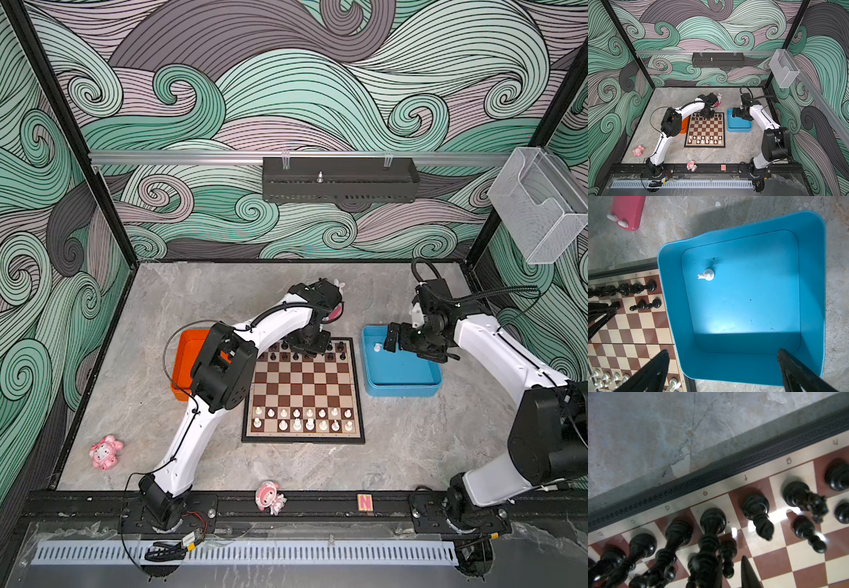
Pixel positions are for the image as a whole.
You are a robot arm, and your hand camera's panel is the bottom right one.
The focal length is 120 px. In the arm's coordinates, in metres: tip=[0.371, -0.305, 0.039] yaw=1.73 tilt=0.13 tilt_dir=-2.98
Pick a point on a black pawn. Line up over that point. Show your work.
Black pawn: pixel (727, 549)
Where the gripper would land: (730, 562)
Error right in the picture ≈ -0.002 m
Error up in the picture ≈ 0.004 m
Picture right, in the arm's axes = (cos(yaw), sin(yaw)) = (cos(1.73), sin(1.73)) = (-0.159, 0.987)
Picture up, in the arm's axes = (-sin(yaw), cos(yaw)) = (-0.987, -0.159)
Move = error right × picture right + error up × picture up = -0.002 × (-0.159, 0.987) + 0.004 × (-0.987, -0.159) = (-0.004, -0.003) m
Goal = tip + move = (0.371, -0.305) + (-0.004, -0.003) = (0.367, -0.308) m
Length of the move = √((-0.004)² + (-0.003)²) = 0.005 m
Already lined up (within 0.02 m)? 0.005 < 0.02, so yes
